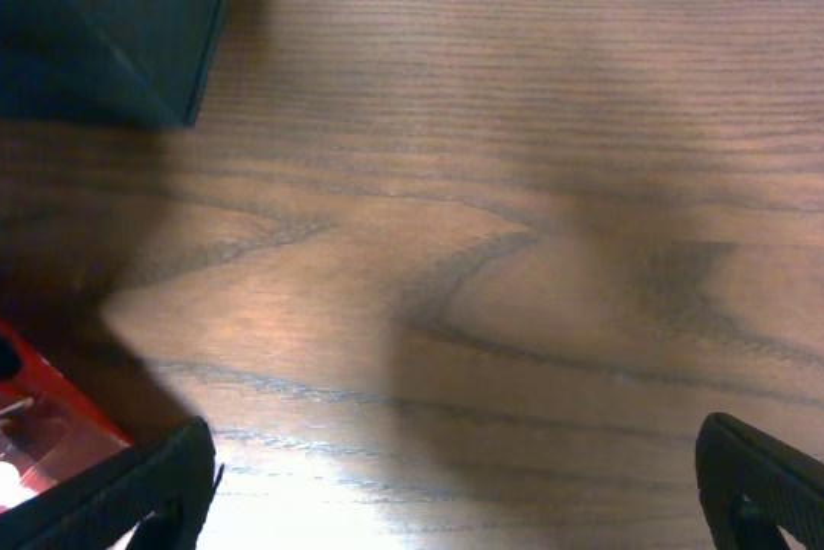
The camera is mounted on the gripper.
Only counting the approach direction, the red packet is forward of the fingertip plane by 32 mm.
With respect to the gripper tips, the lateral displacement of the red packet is 113 mm to the left.
